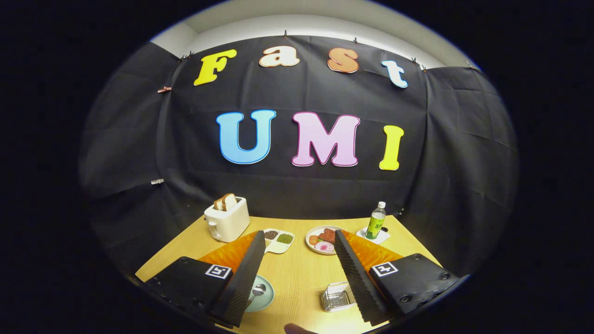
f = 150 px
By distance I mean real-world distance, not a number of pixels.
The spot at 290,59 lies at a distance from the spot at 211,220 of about 1.018 metres.
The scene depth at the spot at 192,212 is 0.820 metres.
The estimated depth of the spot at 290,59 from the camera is 0.631 metres.
